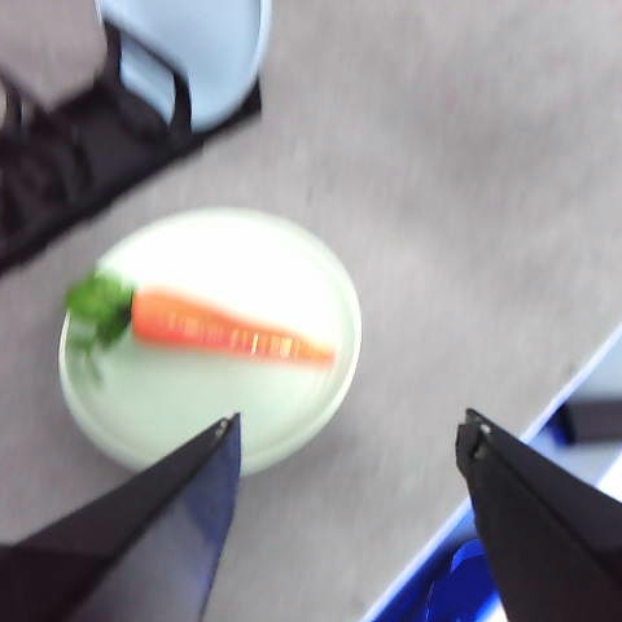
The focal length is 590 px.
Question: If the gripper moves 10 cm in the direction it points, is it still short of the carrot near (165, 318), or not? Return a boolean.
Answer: true

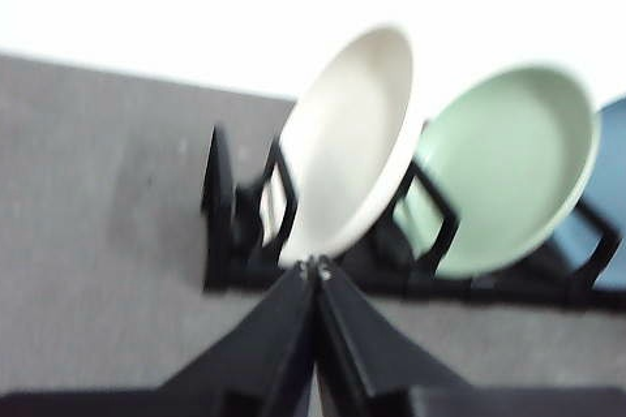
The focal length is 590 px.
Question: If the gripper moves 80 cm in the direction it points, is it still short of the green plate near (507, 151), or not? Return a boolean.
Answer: false

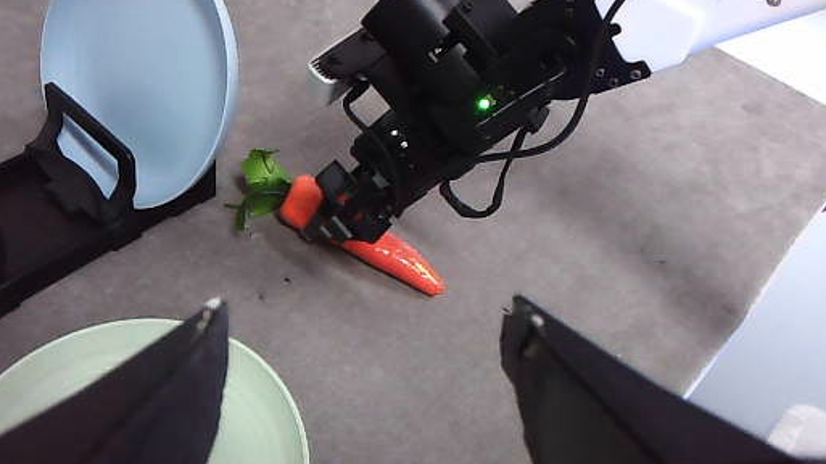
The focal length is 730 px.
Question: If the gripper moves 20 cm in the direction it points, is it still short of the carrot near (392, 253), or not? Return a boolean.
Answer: true

